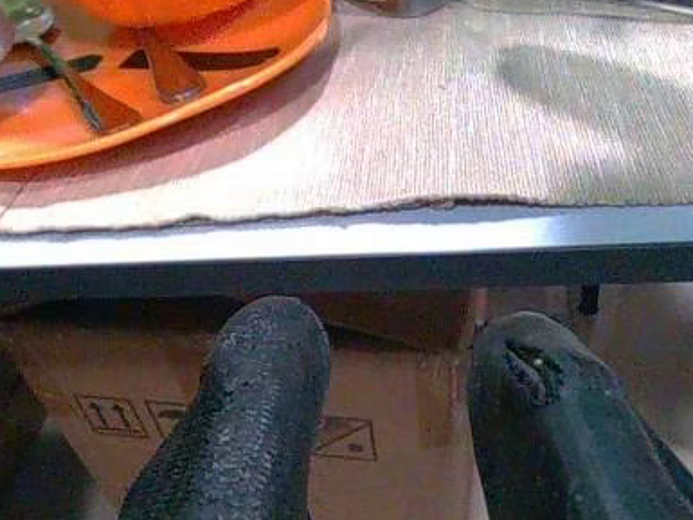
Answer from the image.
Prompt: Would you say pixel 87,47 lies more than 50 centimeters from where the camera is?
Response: No.

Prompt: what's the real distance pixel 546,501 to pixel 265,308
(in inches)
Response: ~1.6 inches.

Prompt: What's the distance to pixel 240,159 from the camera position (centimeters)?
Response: ~27.1 centimeters.

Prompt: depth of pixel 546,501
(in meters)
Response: ~0.068 meters.

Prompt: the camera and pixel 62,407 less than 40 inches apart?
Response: Yes.

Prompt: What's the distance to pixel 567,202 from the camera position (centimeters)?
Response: ~23.0 centimeters.

